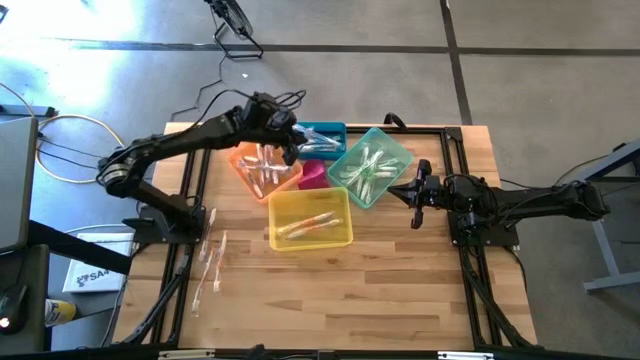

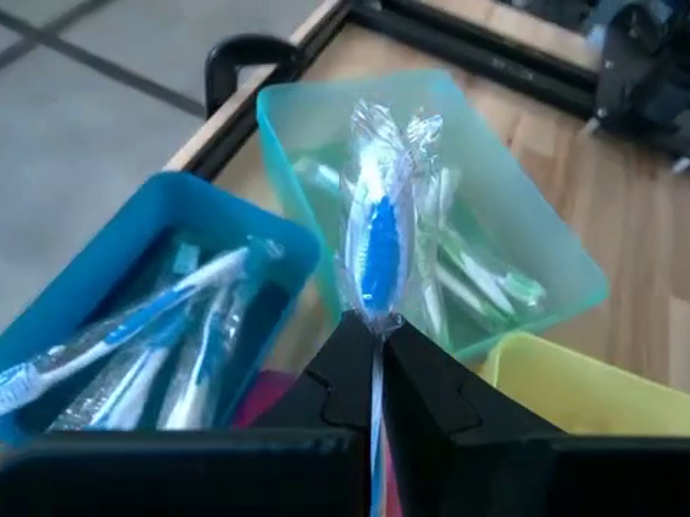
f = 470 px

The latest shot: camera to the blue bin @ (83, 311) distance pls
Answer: Somewhere near 29.1 cm.
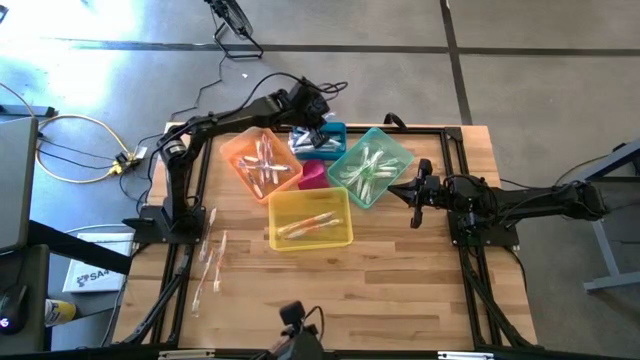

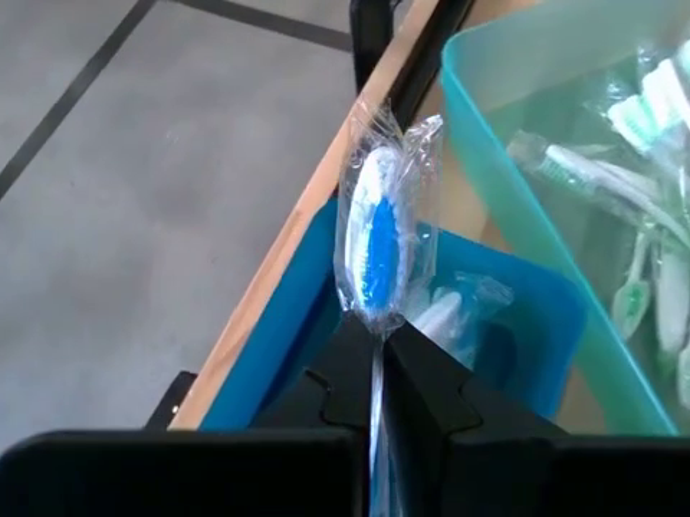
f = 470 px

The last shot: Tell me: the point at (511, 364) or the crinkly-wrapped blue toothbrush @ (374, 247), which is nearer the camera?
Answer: The crinkly-wrapped blue toothbrush @ (374, 247) is closer.
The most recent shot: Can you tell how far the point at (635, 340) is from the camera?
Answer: It's about 23.2 cm away.
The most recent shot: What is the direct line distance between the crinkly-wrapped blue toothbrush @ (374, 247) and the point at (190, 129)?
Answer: Roughly 143.1 cm.
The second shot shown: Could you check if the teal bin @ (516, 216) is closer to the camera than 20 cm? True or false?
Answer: false
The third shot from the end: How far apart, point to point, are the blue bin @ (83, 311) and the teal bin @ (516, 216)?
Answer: Best guess: 33.2 cm.
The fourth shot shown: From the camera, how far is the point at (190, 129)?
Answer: Depth: 139.0 cm.
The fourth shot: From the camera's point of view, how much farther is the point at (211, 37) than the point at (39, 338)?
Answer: 34.3 cm farther.
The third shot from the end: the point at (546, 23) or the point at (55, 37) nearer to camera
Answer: Should be the point at (546, 23).
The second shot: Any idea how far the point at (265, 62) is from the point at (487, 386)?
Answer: approx 45.7 cm
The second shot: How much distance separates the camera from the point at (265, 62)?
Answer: Looks like 46.2 cm.
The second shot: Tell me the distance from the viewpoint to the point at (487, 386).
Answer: Maybe 7.1 cm.
